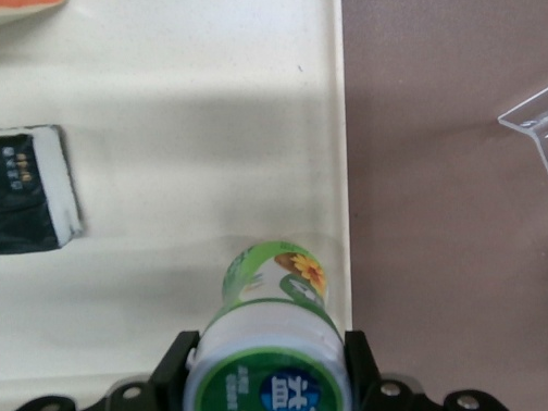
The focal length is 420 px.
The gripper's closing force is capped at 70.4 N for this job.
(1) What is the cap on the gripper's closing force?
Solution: 70.4 N
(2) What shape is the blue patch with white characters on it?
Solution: It is roughly round.
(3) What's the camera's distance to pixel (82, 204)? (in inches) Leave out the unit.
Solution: 8.5
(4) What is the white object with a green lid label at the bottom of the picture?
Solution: A plastic bottle or tub
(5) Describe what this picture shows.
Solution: A gripper is around a white and green container above a white tray that also holds a black and white packet, with a brown surface to the right.
